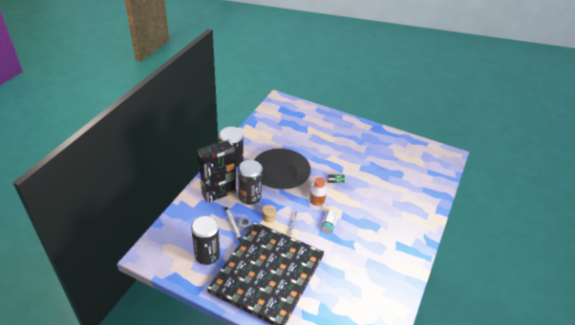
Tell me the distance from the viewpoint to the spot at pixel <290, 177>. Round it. 1.5 m
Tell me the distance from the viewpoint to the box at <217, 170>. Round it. 1.3 m
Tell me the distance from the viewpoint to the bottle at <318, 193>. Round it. 1.4 m
